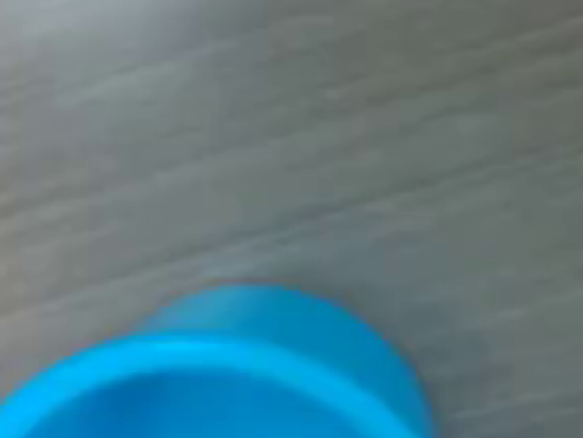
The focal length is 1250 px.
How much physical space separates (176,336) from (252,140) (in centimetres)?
7.6

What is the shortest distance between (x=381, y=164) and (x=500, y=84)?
32mm

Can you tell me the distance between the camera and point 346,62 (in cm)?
28.2

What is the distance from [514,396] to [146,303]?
8.9 cm

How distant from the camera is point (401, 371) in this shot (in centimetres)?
27.7

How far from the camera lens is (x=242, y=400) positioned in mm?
295

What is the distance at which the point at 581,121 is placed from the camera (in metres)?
0.28

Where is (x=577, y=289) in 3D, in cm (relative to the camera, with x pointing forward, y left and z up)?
(28.5, -6.6, -1.6)

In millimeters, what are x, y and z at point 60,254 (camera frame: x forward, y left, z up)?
(298, 53, -8)

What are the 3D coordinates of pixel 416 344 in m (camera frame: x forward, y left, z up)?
(0.292, -0.029, -0.030)

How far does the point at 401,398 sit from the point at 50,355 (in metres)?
0.10

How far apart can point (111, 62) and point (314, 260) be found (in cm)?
6.3

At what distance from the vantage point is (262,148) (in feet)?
0.94

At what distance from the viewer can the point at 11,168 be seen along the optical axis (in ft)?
0.97

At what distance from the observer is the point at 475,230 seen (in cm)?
28.5

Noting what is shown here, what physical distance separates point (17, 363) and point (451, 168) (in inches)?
4.42

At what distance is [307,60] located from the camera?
0.928 feet

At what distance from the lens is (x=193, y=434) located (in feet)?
0.98
